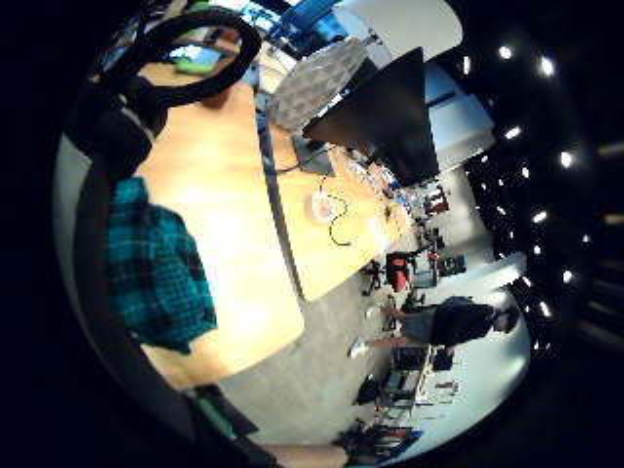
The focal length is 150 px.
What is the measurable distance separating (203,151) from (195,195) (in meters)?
0.102

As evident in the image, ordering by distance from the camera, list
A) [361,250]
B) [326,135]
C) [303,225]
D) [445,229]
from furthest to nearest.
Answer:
[445,229] > [361,250] > [303,225] > [326,135]

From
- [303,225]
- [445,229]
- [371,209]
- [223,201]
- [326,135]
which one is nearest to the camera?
[223,201]

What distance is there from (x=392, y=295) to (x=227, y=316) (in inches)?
121.66

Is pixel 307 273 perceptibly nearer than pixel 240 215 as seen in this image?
No

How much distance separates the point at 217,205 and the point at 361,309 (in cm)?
203.0

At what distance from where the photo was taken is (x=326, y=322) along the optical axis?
4.020 ft

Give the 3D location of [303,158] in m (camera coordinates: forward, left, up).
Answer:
(0.534, 0.044, 0.199)

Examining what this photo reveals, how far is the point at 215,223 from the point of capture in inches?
9.35

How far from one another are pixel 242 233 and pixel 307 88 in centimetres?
44.0

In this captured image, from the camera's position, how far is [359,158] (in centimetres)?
103.0

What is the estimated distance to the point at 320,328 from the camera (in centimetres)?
116.0

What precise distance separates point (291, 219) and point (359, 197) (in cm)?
52.3

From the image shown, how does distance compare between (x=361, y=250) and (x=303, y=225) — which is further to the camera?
(x=361, y=250)

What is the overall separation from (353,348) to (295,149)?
1.978 metres

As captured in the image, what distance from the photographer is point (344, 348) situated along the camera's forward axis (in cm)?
125.4

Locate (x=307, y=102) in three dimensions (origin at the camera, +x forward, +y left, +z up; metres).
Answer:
(0.409, 0.025, 0.351)

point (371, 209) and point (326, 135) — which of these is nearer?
point (326, 135)

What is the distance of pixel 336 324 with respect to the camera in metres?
1.300

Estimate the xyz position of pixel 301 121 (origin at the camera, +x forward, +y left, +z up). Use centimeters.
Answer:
(49.3, 5.0, 33.1)

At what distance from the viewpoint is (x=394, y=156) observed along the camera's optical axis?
0.799 m

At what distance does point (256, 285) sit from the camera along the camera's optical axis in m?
0.256

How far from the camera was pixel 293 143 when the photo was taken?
53.3cm
